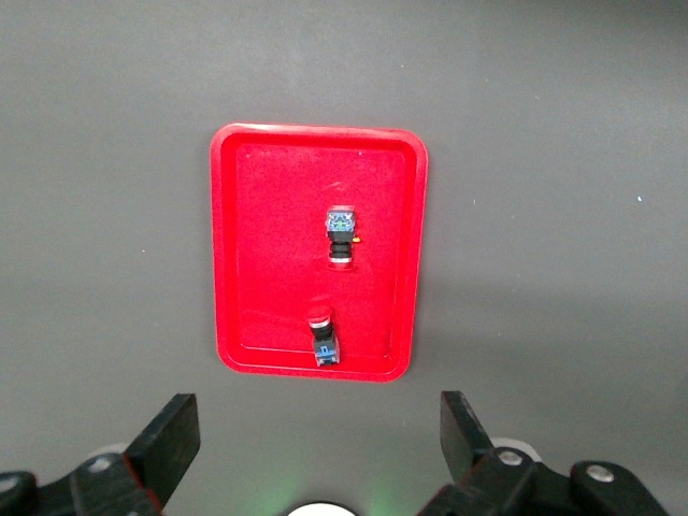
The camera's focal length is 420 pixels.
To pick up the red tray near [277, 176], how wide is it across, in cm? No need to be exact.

26 centimeters

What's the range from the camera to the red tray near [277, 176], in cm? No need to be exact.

54 centimeters

